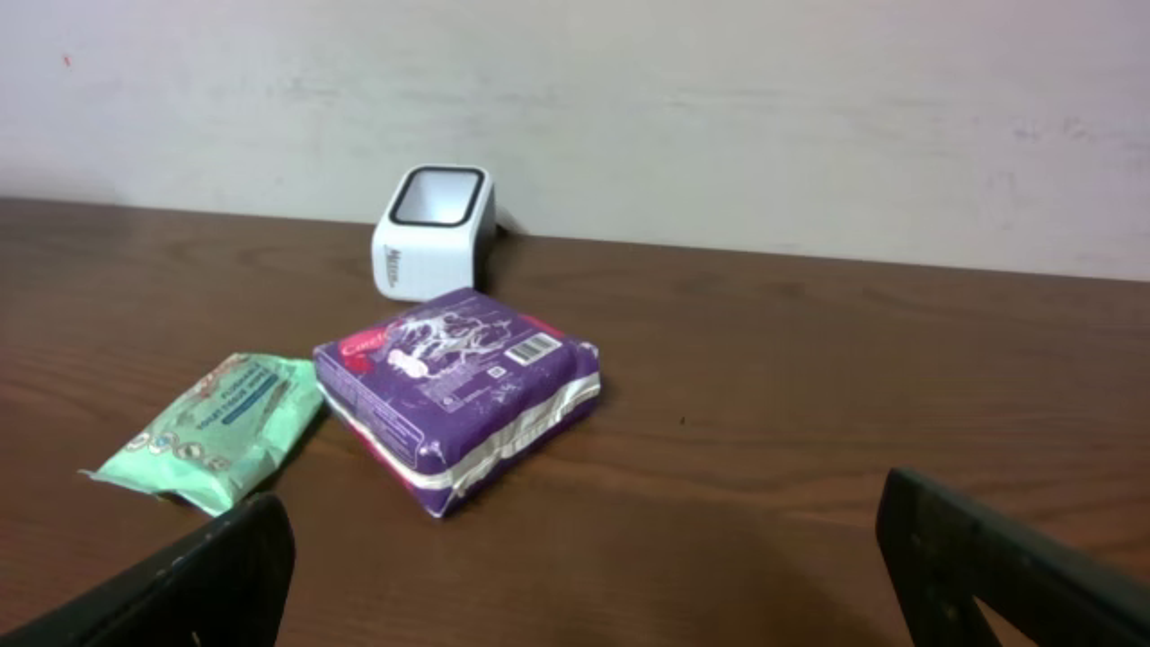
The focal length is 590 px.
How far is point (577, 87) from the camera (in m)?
0.541
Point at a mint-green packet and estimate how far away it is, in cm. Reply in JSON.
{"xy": [218, 441], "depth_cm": 31.1}
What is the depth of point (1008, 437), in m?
0.358
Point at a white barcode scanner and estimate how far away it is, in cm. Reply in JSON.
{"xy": [433, 236], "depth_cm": 46.9}
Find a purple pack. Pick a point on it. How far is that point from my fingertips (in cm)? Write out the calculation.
Where the fingertips would meet: at (568, 535), depth ≈ 9.5 cm
Purple pack: at (460, 380), depth ≈ 31.0 cm
Forward = object depth - fingertip depth = 31.0 - 9.5 = 21.5 cm
Right of the fingertips ≈ -5.8 cm
Down from the fingertips ≈ -0.4 cm
Distance = sqrt(forward^2 + right^2 + down^2) = sqrt(21.5^2 + (-5.8)^2 + (-0.4)^2) = 22.3 cm
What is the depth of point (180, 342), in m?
0.446
